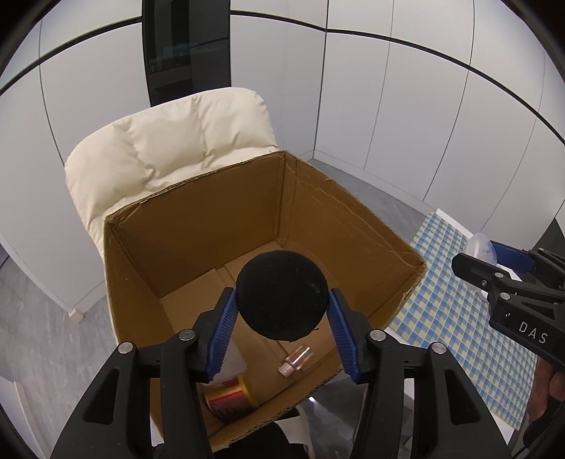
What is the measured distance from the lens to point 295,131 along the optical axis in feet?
4.249

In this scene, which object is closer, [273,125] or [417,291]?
[417,291]

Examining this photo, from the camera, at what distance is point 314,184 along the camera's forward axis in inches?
12.49

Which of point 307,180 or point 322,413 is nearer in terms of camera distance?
point 307,180

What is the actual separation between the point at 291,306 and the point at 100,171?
1.449 ft

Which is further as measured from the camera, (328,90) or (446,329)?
(328,90)

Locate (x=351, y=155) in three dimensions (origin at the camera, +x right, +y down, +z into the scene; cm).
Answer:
(49.7, -59.0, 139.7)

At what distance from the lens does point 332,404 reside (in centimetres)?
56.8

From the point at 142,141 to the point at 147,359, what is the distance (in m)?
0.468

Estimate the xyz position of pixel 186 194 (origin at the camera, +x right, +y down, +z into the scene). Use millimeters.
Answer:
(-129, -61, 273)

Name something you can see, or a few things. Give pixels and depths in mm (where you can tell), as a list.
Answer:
- open cardboard box (357, 208): 269 mm
- clear oval plastic container (481, 245)
- red-and-yellow labelled jar (231, 394): 229 mm
- cream armchair (170, 148): 408 mm
- blue-and-yellow checked cloth (448, 318): 316 mm
- black foam ball (283, 293): 117 mm

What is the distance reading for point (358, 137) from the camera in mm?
1275

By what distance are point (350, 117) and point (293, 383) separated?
4.794ft

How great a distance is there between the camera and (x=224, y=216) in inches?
13.60

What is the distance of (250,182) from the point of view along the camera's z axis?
1.088ft

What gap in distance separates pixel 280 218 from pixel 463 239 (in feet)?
1.759

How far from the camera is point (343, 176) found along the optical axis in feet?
4.852

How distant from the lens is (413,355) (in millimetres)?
64
